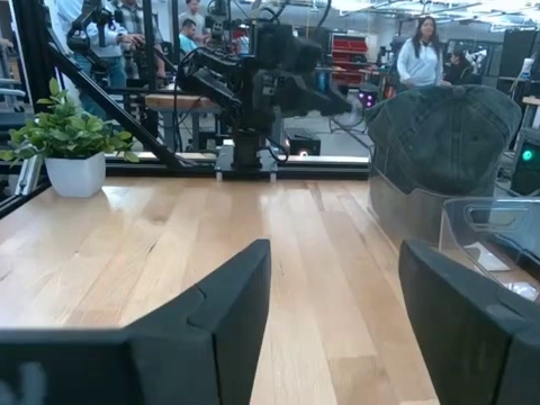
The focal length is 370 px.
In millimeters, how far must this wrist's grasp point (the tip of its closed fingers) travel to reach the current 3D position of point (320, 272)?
345

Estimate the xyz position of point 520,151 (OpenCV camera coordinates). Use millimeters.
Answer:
(2510, -515, 3430)

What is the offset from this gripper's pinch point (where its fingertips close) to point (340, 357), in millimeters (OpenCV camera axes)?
(43, 120, 214)

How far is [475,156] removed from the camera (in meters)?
0.467

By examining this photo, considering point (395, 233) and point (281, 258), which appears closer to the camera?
point (281, 258)

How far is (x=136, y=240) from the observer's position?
50.7cm

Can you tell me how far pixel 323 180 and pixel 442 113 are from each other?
0.316 m

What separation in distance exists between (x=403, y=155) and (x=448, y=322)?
17.49 inches

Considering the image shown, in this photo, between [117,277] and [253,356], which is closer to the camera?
[253,356]

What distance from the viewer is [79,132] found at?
1.935 feet

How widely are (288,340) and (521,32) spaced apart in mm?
5292

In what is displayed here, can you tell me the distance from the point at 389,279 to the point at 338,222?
15.9 cm

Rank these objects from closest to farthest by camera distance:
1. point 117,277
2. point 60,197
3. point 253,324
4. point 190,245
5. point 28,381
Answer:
1. point 28,381
2. point 253,324
3. point 117,277
4. point 190,245
5. point 60,197

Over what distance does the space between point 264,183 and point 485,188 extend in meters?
0.396

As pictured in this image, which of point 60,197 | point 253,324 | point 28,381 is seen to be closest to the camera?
point 28,381

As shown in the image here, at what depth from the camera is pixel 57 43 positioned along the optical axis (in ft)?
2.256

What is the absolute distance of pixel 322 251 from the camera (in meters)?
0.492

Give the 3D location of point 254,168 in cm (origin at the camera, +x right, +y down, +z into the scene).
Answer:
(-2.9, -7.0, 75.6)

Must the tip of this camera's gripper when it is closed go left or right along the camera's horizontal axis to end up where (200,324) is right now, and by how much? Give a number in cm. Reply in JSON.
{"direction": "left", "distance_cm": 3.1}

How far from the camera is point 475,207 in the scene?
1.266 ft

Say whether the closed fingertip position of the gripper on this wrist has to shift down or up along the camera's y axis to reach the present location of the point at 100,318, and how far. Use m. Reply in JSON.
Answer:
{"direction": "down", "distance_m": 0.093}

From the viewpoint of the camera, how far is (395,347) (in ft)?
1.095

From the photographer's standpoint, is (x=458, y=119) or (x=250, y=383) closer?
(x=250, y=383)

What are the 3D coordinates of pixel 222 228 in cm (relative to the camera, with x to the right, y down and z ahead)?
(-6.9, 3.9, 54.4)

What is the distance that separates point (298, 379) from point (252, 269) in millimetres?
255

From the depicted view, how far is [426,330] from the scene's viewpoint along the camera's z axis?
8.6 cm

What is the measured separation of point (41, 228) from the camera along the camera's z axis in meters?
0.532
